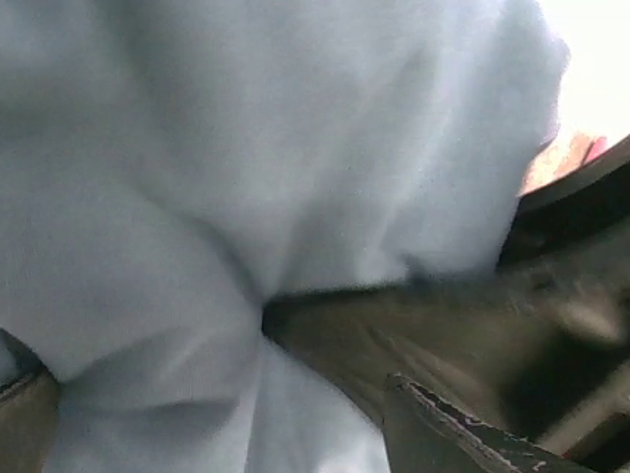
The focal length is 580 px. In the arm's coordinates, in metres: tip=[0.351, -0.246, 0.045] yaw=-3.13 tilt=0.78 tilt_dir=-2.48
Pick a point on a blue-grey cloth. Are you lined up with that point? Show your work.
Blue-grey cloth: at (68, 164)
Spot straight below the gripper: (202, 375)
Offset right in the picture ≈ -0.028 m
Offset up in the picture ≈ 0.058 m
Picture right, in the arm's axes = (cos(yaw), sin(yaw)) = (cos(-3.13), sin(-3.13)) = (-1.000, -0.012)
Picture up, in the arm's axes = (-sin(yaw), cos(yaw)) = (0.012, -1.000)
Move = offset right × picture right + offset up × picture up = -0.028 × (-1.000, -0.012) + 0.058 × (0.012, -1.000) = (0.029, -0.058) m
New position = tip + move = (0.351, -0.246) + (0.029, -0.058) = (0.380, -0.304) m
Length of the move = √(0.029² + (-0.058)²) = 0.065 m
Lined up (within 0.02 m)? 0.065 ≥ 0.02, so no
